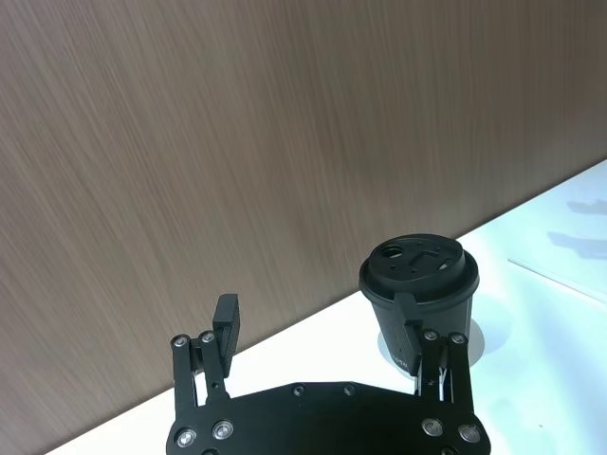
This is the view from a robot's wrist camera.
Prompt: What's the depth of the surface at column 584, row 426 in this frame? Measure in centimetres. Number only.
Response: 25.0

Prompt: Measure how much further back the surface at column 202, row 255 is relative to the cup located at column 420, row 283. Measure in centimetres. Number only.
Response: 9.7

Prompt: From the camera, how far is the surface at column 574, row 55? Measure in centimetres. Number only.
Response: 49.6

Prompt: Checking: how far is the surface at column 108, row 165 from my camera right now? Measure in centimetres. Number only.
Response: 30.4

Prompt: What's the depth of the surface at column 117, row 105 in this frame? Measure in centimetres. Number only.
Response: 29.4

Prompt: What is the true 3D distance from the surface at column 576, row 370 to the cup located at column 420, row 283? Measure in centimetres. Number only.
Response: 14.9

Prompt: Which one is farther, camera-wise: the surface at column 119, row 279 or the surface at column 576, row 370?
Response: surface at column 119, row 279

